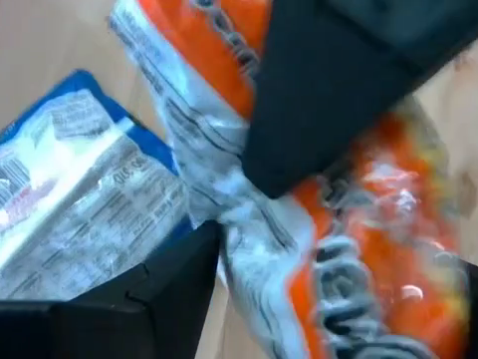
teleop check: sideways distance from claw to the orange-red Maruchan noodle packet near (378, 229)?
That's 0.5 inches right.
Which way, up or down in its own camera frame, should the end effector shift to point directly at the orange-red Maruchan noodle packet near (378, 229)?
Camera frame says up.
